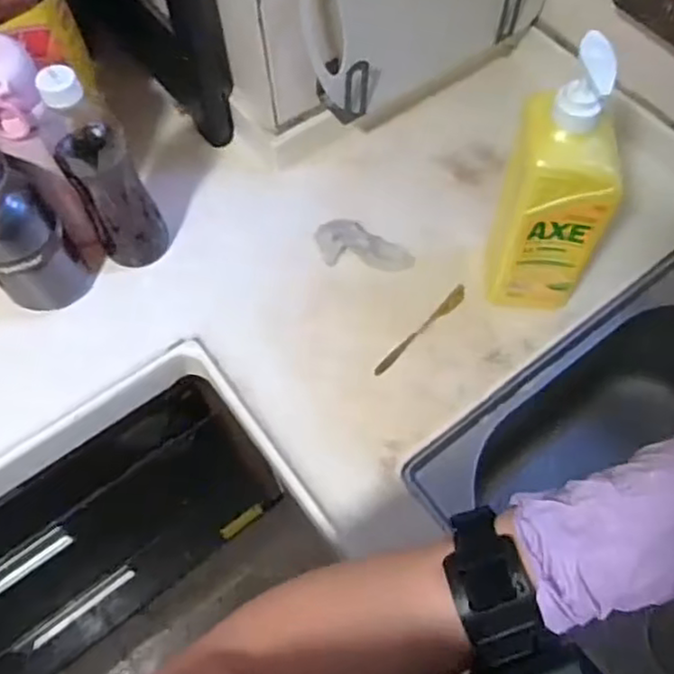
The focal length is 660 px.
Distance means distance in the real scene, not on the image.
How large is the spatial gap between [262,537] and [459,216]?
0.853 meters

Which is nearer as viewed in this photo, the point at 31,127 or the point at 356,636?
the point at 356,636

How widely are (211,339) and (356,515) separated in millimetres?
224

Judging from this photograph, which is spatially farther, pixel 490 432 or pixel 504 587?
pixel 490 432

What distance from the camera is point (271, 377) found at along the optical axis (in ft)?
2.144

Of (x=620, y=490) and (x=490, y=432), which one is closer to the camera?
(x=620, y=490)

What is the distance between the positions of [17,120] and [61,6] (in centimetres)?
14.6

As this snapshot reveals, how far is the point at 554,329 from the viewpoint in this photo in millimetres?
658

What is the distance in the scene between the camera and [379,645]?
321 millimetres

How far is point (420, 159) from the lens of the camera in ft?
2.489

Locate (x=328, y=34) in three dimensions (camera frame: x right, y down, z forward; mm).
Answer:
(-7, -299, 649)

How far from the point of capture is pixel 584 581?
0.301 metres

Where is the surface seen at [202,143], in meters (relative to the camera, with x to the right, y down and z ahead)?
(-0.155, -0.228, 0.787)

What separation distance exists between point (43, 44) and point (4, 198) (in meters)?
0.162

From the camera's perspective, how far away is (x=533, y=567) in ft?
0.993

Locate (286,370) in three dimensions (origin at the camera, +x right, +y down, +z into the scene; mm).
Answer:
(-47, 32, 658)

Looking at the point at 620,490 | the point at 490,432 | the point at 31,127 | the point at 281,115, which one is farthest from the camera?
the point at 281,115

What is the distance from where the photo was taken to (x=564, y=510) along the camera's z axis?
30.7 cm

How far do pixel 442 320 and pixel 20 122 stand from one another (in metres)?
0.411

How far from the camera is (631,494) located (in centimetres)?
29.7

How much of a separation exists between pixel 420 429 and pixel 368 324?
12.2 cm

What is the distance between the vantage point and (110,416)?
26.10 inches

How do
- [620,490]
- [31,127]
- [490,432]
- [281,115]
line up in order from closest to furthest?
[620,490] → [31,127] → [490,432] → [281,115]
